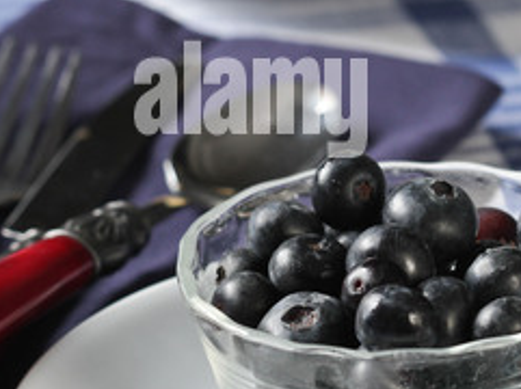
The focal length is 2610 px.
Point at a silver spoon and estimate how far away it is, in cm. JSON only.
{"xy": [254, 150], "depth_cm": 63.4}
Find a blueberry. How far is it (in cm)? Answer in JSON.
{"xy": [310, 320], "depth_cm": 50.5}
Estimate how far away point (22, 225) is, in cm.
60.9
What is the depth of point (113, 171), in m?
0.636
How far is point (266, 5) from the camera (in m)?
0.753
